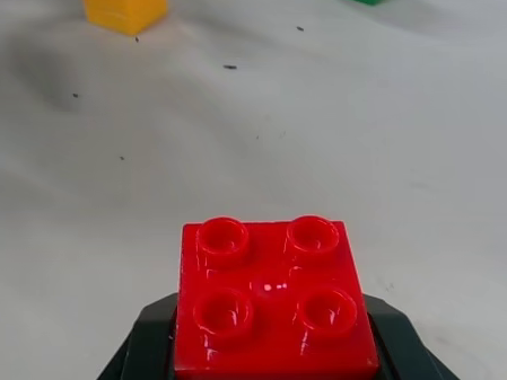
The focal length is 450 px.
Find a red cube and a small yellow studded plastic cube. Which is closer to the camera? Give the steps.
Red cube: pixel (276, 358), depth ≈ 6.7 cm
Small yellow studded plastic cube: pixel (123, 8), depth ≈ 20.7 cm
Comparison: 6.7 < 20.7
Closer: red cube
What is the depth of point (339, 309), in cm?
7.1
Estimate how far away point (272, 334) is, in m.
0.07
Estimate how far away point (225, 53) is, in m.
0.21
